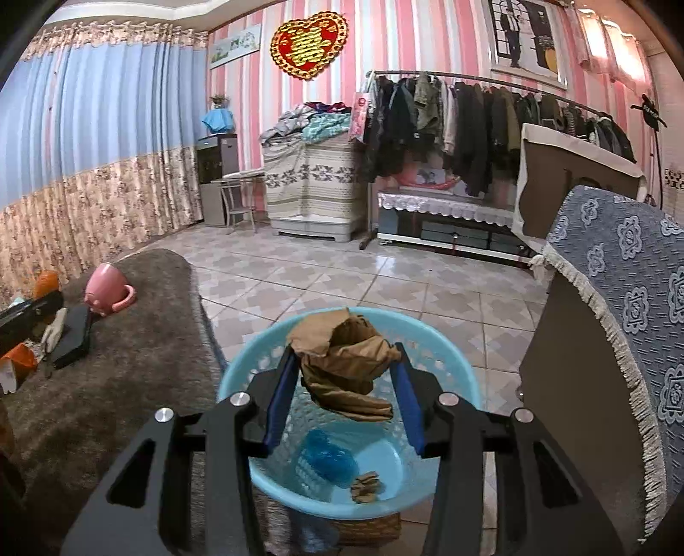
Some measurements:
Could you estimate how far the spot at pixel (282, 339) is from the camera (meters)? 0.300 m, roughly.
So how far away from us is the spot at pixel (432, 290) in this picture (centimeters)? I'd say 137.7 cm.
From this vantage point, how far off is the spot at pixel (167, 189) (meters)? It's 2.243 m away.
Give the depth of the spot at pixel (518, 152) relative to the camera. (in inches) The spot at pixel (518, 152) sits about 48.4 in away.
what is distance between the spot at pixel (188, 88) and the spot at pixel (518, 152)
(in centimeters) Approximately 324.5 cm.
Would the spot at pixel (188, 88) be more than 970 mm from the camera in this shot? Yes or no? yes
